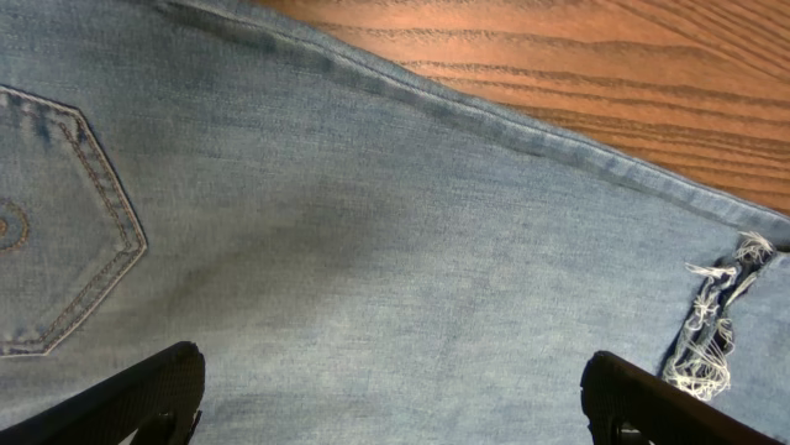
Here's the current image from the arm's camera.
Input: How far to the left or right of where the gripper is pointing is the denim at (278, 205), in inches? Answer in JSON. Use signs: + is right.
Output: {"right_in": -2.2}
